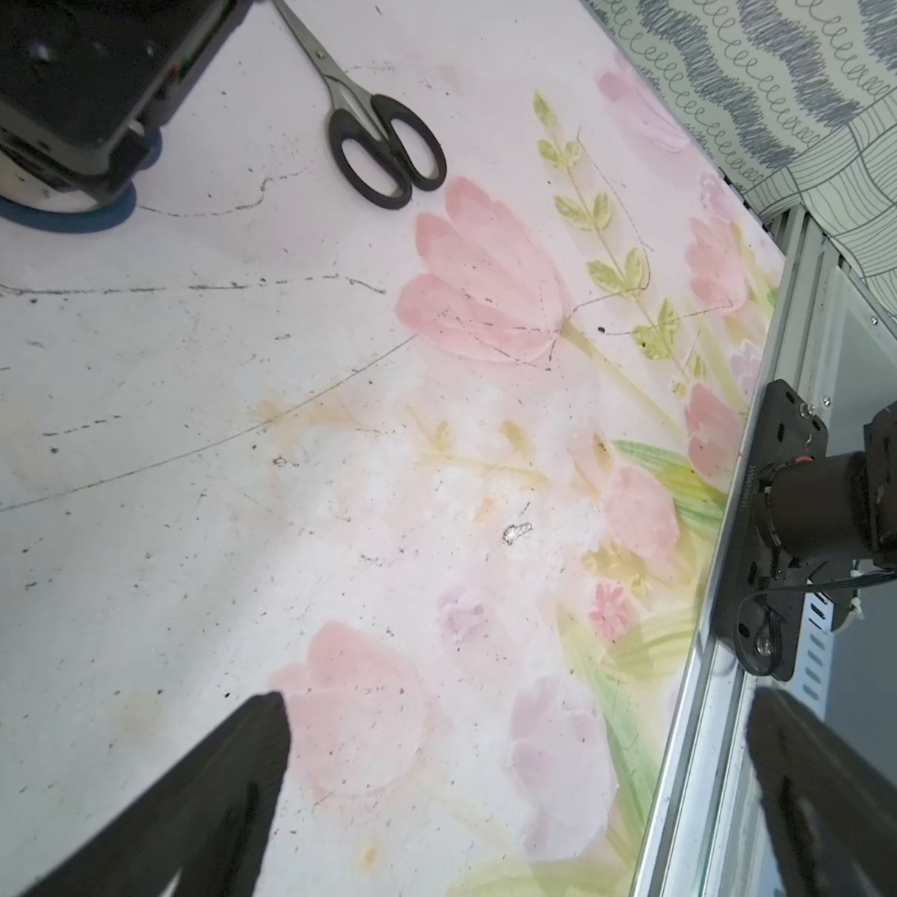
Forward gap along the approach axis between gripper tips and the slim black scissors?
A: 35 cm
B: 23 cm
B
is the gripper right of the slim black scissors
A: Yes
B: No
A
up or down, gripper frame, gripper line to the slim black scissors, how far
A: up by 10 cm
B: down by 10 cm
A
